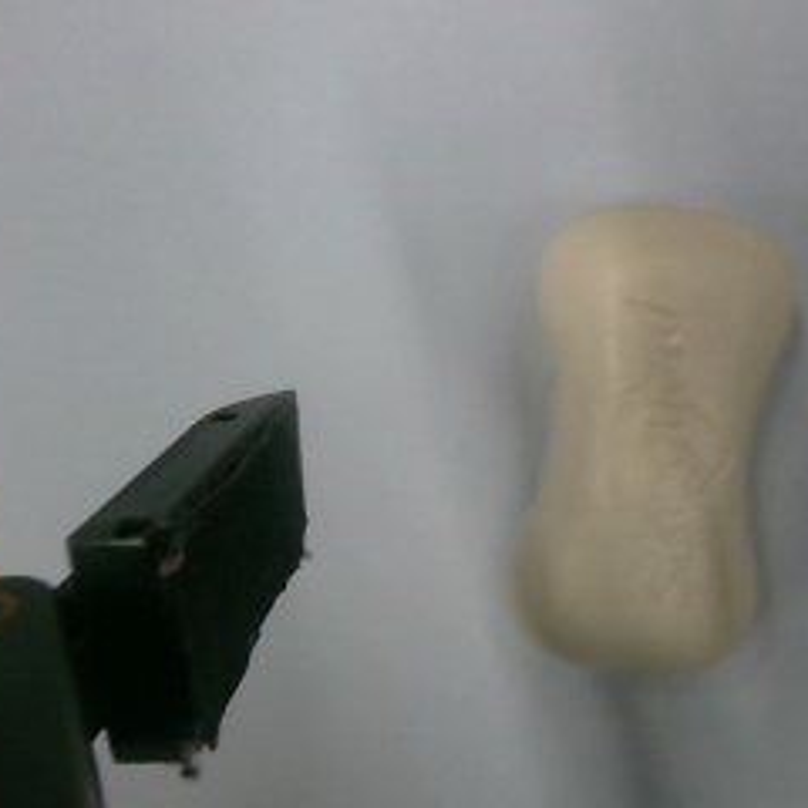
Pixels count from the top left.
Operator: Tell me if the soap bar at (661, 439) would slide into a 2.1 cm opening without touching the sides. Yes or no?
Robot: No.
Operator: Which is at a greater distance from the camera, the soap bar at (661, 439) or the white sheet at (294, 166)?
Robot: It would be the white sheet.
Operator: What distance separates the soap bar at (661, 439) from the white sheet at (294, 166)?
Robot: Straight line: 10.3 cm.
